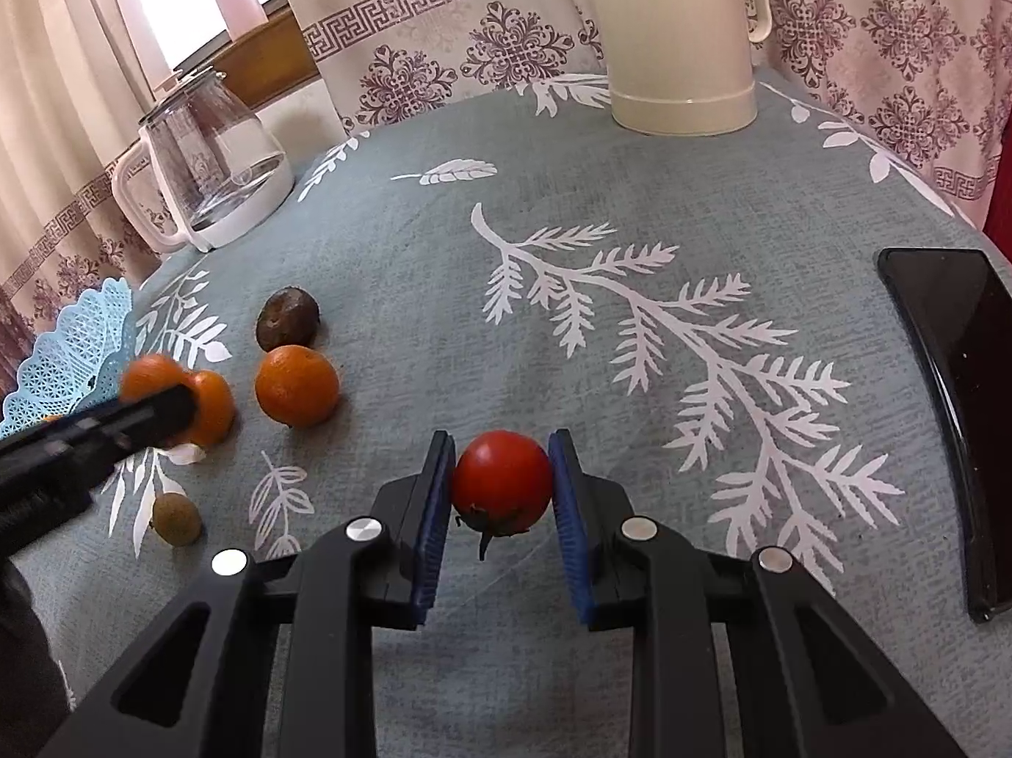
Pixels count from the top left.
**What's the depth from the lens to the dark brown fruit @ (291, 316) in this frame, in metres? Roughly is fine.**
The dark brown fruit @ (291, 316) sits about 0.23 m away.

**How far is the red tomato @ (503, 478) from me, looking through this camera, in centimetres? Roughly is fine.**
10 cm.

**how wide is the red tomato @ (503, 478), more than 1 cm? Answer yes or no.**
Yes.

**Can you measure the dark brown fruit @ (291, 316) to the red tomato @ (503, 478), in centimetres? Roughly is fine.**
roughly 18 cm

